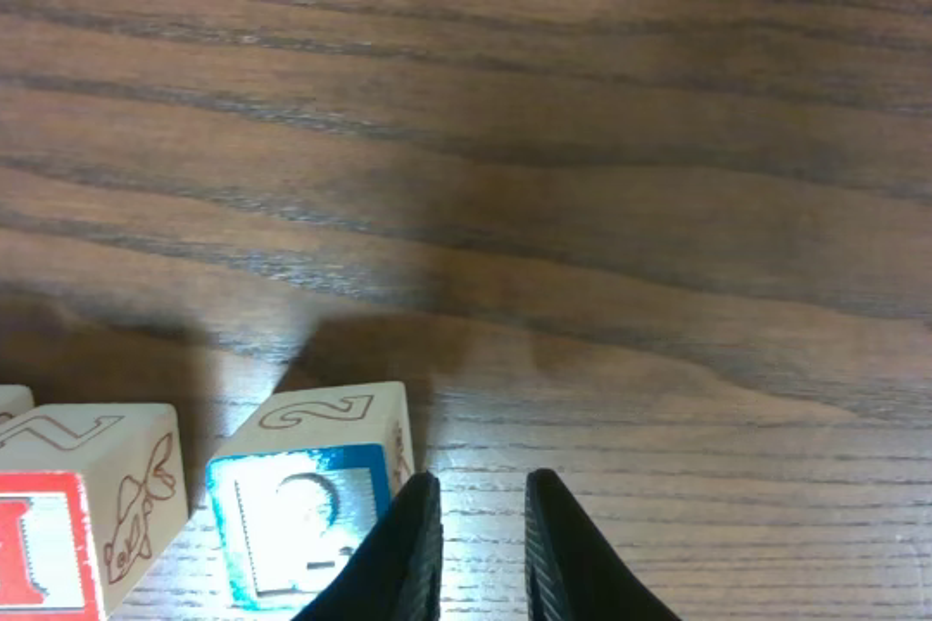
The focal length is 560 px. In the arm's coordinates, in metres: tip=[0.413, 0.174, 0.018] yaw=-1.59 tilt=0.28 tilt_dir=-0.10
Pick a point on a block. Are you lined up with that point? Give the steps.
Block: at (57, 492)
Going straight down, the gripper lands at: (473, 447)
Offset right in the picture ~ -0.067 m
Offset up in the picture ~ 0.005 m (measured in the arm's xy plane; from this camera angle, the point appears below the landing spot)
Picture right, in the arm's axes = (cos(yaw), sin(yaw)) = (cos(-1.59), sin(-1.59)) = (-0.019, -1.000)
Picture up, in the arm's axes = (-sin(yaw), cos(yaw)) = (1.000, -0.019)
Move = offset right * picture right + offset up * picture up = -0.067 * (-0.019, -1.000) + 0.005 * (1.000, -0.019) = (0.006, 0.067) m
Goal = tip + move = (0.413, 0.174) + (0.006, 0.067) = (0.419, 0.241) m
Length of the move = sqrt(0.006**2 + 0.067**2) = 0.067 m
Lined up (within 0.02 m)? 0.067 >= 0.02, so no
